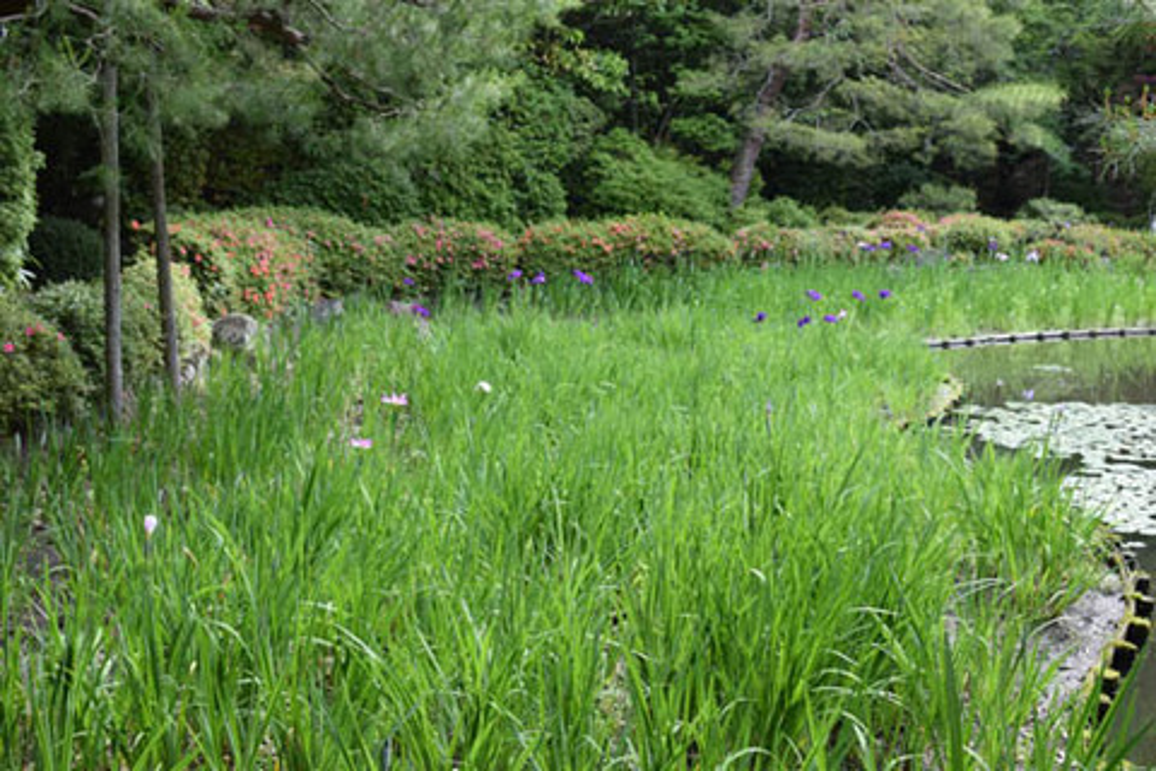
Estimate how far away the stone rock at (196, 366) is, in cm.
547.3
